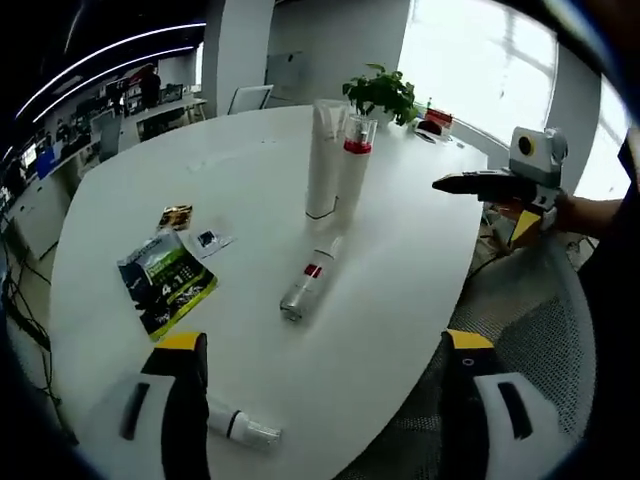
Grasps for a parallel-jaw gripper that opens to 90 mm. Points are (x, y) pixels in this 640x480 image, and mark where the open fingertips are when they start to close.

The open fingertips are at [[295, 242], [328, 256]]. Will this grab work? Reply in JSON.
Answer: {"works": false, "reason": "finger_hits_object"}

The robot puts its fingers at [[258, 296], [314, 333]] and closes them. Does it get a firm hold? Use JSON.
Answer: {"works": false, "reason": "off_balance"}

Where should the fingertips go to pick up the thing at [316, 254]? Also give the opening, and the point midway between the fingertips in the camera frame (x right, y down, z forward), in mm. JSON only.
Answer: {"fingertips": [[297, 269], [334, 286]], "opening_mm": 49, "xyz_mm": [-11, 47, 249]}

